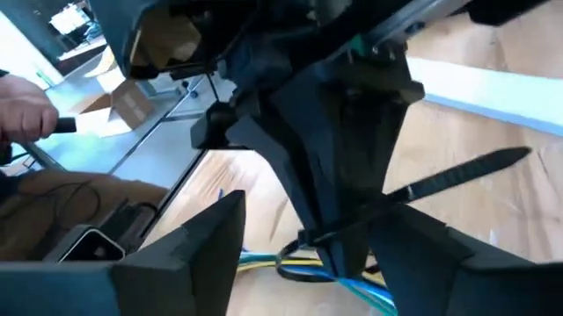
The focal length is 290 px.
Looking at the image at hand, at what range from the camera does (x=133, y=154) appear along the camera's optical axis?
6.981ft

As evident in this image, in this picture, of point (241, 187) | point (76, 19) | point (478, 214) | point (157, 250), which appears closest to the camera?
point (157, 250)

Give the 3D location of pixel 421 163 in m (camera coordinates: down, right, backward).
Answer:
(0.004, 0.112, -0.225)

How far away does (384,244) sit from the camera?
0.09 metres

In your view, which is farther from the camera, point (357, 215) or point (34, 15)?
point (34, 15)

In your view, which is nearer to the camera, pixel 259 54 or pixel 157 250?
pixel 157 250

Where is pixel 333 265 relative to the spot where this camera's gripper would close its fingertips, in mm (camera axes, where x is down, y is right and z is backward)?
(24, 11, -3)

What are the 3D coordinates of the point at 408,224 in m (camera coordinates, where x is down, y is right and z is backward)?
(0.017, 0.034, -0.075)

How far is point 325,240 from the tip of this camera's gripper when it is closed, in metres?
0.01

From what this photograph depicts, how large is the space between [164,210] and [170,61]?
0.23m

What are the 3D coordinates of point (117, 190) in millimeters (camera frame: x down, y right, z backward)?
(71, -367, -639)

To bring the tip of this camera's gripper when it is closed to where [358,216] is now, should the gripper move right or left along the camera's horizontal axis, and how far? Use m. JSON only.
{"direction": "right", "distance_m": 0.019}

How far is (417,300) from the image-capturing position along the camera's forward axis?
7.3cm

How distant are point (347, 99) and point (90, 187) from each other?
694 millimetres

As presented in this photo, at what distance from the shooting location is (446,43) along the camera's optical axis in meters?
0.34

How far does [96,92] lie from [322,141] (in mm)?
2804

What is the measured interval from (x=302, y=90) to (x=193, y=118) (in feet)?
7.45

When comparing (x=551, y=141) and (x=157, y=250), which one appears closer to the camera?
(x=157, y=250)

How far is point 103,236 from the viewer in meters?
0.25

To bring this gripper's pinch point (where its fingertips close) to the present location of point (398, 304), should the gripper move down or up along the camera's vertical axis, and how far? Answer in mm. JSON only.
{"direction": "down", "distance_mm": 24}

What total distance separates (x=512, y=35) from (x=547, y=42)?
1.49 inches

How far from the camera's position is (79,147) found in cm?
248.6

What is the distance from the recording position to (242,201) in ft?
0.31

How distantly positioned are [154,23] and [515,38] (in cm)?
36.2

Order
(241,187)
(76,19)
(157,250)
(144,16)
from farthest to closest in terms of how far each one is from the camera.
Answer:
(76,19)
(241,187)
(144,16)
(157,250)

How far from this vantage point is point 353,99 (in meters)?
0.11

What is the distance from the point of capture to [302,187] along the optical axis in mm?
116
